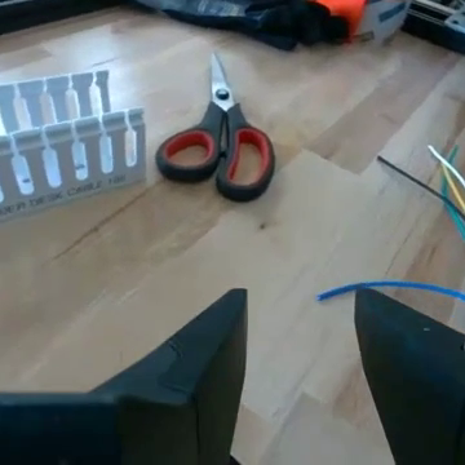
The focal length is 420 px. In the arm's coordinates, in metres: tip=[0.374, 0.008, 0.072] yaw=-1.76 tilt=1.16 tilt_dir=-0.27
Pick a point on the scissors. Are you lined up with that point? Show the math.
Scissors: at (222, 131)
Going straight down, the gripper lands at: (249, 429)
Gap right in the image ≈ -0.026 m
Gap up in the image ≈ 0.200 m
Image right, in the arm's axes = (cos(yaw), sin(yaw)) = (cos(-1.76), sin(-1.76)) = (-0.188, -0.982)
Image up, in the arm's axes = (-sin(yaw), cos(yaw)) = (0.982, -0.188)
Move = gap right * image right + gap up * image up = -0.026 * (-0.188, -0.982) + 0.200 * (0.982, -0.188) = (0.201, -0.012) m
Goal = tip + move = (0.374, 0.008) + (0.201, -0.012) = (0.575, -0.004) m
Distance to move = sqrt(0.201^2 + (-0.012)^2) = 0.201 m
Lined up (within 0.02 m)? 0.201 >= 0.02, so no
